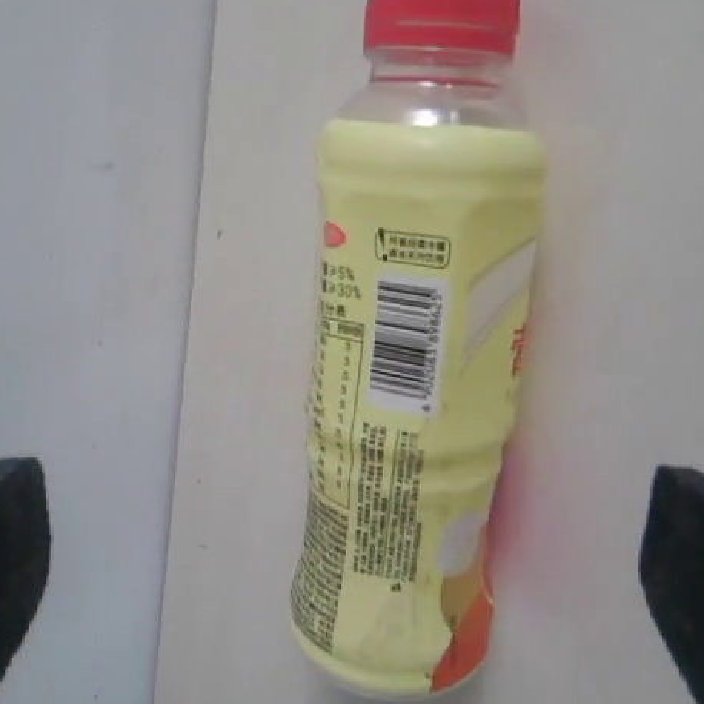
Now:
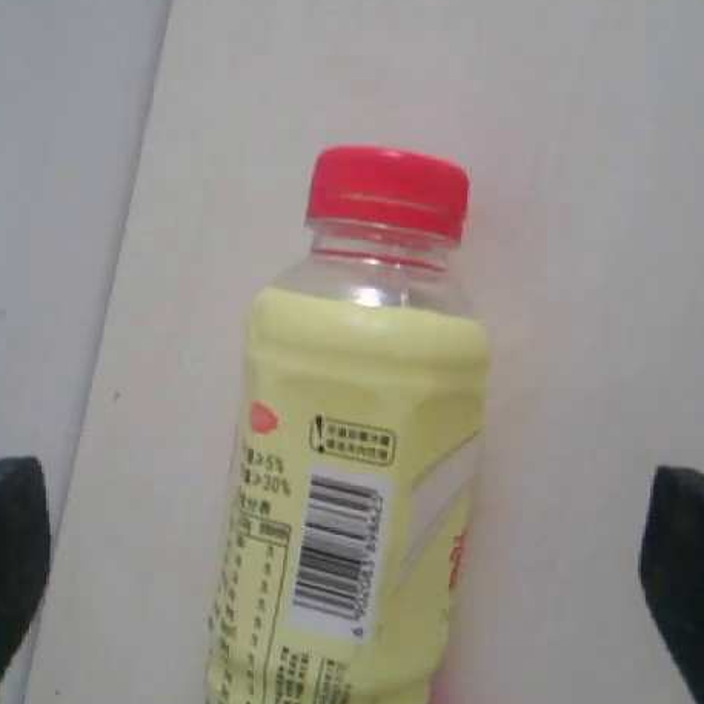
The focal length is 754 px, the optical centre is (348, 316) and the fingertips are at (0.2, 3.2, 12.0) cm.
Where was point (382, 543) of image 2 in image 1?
[443, 334]
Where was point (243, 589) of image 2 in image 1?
[328, 378]
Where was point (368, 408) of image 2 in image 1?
[423, 218]
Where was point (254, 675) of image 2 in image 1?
[342, 446]
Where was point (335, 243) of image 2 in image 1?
[391, 70]
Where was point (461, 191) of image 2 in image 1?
[512, 7]
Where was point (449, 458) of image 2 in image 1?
[507, 259]
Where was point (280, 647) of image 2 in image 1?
[361, 423]
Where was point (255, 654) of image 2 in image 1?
[342, 428]
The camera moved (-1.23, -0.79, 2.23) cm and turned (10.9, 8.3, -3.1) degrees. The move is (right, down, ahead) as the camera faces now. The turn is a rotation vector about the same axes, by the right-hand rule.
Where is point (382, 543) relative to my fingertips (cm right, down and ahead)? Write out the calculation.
Match in image 1: (443, 334)
Lens distortion: small
Corrected for the turn = (443, 334) rotated by (-10.9, -8.3, 3.1) degrees = (329, 482)
Shift in y = 482 - 543 = -61 px
Pixels from centre = 482 - 316 = 166 px
Depth = (focal length * move down - pixels from centre * move ahead) / shift = (754 * (-0.79) - 166 * 2.23) / (-61) = (-595.66 - 370.18) / (-61) = -965.84 / (-61) = 15.8 cm
Right of the camera = (x - centre x) * depth / focal length = (382 - 348) * 15.8 / 754 = 0.7 cm
Down from the camera = (y - centre y) * depth / focal length = (543 - 316) * 15.8 / 754 = 4.8 cm
Offset = (right, down, depth) - fingertips = (0.7, 4.8, 15.8) - (0.2, 3.2, 12.0) = (0.5, 1.6, 3.8) cm
Would closing now pinch that exact spot? no
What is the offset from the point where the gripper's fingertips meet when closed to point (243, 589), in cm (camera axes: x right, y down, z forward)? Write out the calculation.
Match in image 1: (328, 378)
Lens distortion: small
Corrected for the turn = (328, 378) rotated by (-10.9, -8.3, 3.1) degrees = (207, 525)
Shift in y = 525 - 589 = -64 px
Pixels from centre = 525 - 316 = 209 px
Depth = (focal length * move down - pixels from centre * move ahead) / shift = (754 * (-0.79) - 209 * 2.23) / (-64) = (-595.66 - 466.07) / (-64) = -1061.73 / (-64) = 16.6 cm
Right of the camera = (x - centre x) * depth / focal length = (243 - 348) * 16.6 / 754 = -2.3 cm
Down from the camera = (y - centre y) * depth / focal length = (589 - 316) * 16.6 / 754 = 6.0 cm
Offset = (right, down, depth) - fingertips = (-2.3, 6.0, 16.6) - (0.2, 3.2, 12.0) = (-2.5, 2.8, 4.6) cm
Would closing now pinch that exact spot? no
